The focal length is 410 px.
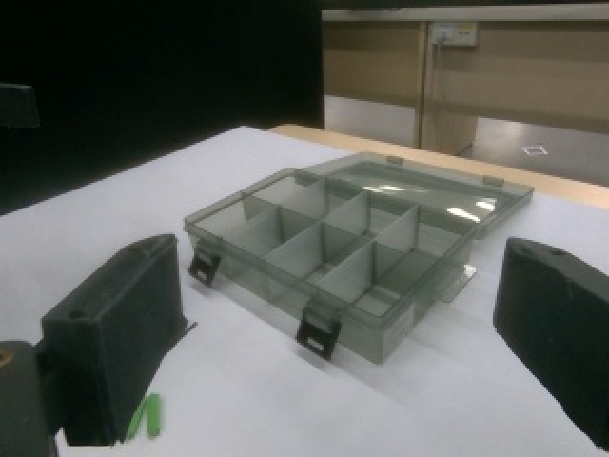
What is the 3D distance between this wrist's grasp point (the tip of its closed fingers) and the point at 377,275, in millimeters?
196

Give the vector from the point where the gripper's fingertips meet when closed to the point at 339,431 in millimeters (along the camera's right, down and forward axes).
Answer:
(11, 97, 101)

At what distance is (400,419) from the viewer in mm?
216

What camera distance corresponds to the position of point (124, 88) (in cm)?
69.9

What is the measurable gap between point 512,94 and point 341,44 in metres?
0.736

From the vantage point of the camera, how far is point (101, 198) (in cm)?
48.4

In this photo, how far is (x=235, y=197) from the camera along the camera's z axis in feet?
1.228

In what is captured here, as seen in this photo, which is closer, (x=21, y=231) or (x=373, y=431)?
(x=373, y=431)

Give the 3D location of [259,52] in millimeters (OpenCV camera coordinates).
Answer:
(-103, -407, 952)

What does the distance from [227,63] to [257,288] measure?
70.6cm

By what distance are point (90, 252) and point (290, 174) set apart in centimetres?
20.5

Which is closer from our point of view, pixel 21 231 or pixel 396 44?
pixel 21 231

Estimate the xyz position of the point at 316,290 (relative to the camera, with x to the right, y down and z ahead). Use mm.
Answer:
(7, 37, 249)

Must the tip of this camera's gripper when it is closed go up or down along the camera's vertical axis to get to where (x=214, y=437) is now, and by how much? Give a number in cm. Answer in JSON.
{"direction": "down", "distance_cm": 10.1}

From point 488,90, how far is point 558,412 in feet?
3.991

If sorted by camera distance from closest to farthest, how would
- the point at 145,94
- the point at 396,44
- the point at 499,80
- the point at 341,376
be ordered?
the point at 341,376, the point at 145,94, the point at 499,80, the point at 396,44

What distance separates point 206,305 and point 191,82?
62.7 cm

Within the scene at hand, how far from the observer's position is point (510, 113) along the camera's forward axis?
1216 millimetres

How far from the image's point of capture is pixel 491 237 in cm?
35.1

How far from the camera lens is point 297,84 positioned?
3.614ft

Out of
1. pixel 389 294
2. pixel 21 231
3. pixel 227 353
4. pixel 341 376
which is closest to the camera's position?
pixel 341 376

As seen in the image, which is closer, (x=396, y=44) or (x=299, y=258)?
(x=299, y=258)

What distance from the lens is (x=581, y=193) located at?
16.98 inches

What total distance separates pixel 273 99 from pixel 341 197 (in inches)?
28.16

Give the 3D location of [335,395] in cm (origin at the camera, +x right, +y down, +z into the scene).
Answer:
(1.8, 9.4, 23.2)

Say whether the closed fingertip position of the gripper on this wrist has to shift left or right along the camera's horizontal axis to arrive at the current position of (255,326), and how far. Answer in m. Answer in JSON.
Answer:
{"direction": "left", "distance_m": 0.041}

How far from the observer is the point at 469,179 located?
43.2cm
